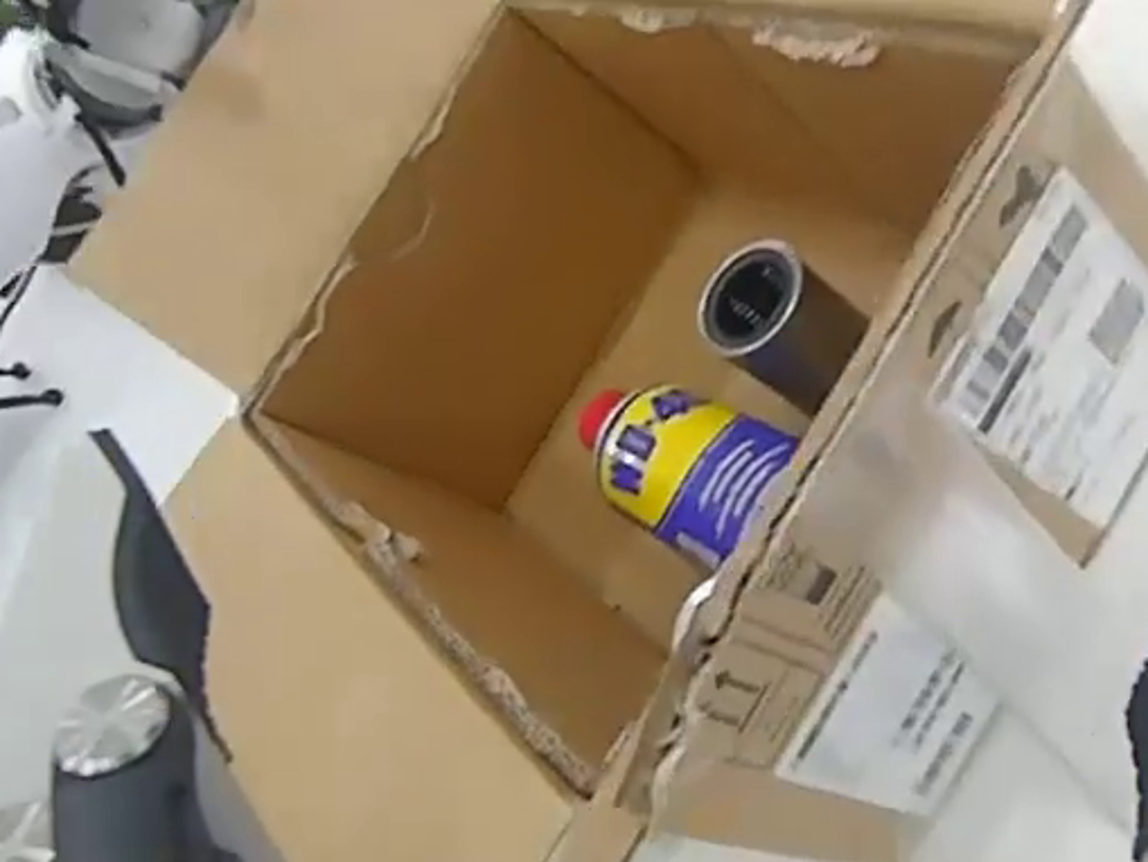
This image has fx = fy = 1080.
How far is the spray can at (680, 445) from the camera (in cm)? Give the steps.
Actual size ≈ 5.9 cm
Endpoints: (634, 519), (711, 399)
Size in the image = √((711 - 634)² + (519 - 399)²) = 143 px
Distance from the camera = focal length · actual size / size in the image = 1080 · 5.9 / 143 = 44.6 cm
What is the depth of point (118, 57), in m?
0.518
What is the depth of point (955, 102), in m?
0.340
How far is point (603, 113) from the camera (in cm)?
55.8
